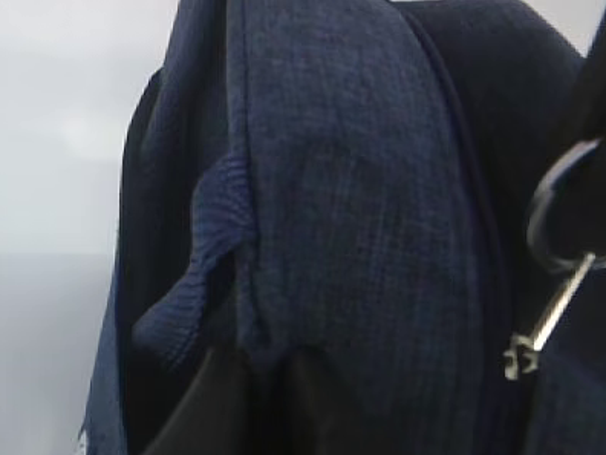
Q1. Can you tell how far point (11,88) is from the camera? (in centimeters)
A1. 44.7 cm

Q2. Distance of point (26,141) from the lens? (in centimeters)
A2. 42.0 cm

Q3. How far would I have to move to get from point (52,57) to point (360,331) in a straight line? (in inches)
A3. 16.5 in

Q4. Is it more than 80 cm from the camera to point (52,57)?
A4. no

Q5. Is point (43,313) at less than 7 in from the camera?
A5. no

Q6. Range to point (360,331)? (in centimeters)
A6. 11.4 cm

